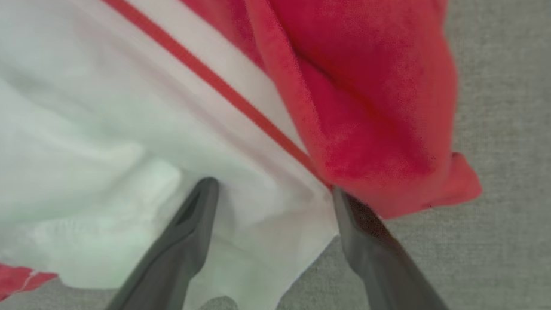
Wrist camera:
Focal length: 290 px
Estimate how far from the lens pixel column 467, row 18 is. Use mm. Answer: about 97 mm
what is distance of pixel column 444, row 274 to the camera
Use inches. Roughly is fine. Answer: about 4 in
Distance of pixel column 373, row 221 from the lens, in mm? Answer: about 83 mm
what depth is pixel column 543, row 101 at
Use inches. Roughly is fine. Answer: about 4 in
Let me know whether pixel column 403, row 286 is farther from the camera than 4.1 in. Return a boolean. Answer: false
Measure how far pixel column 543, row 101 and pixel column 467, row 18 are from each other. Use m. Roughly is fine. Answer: about 0.04 m
